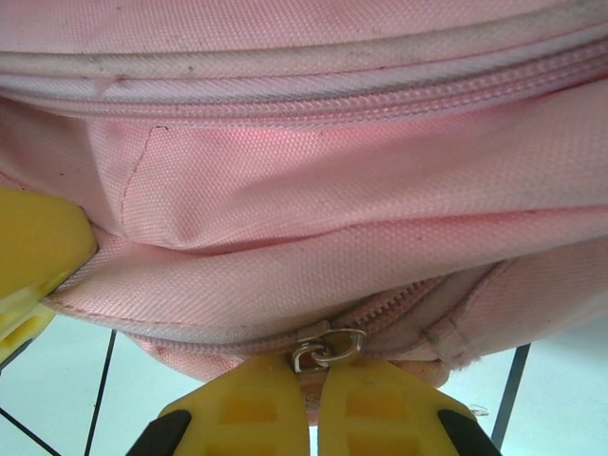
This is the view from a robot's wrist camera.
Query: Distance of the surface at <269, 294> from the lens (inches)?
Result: roughly 3 in
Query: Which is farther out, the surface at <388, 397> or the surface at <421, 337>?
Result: the surface at <421, 337>
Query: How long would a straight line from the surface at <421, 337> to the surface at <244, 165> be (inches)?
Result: roughly 2 in
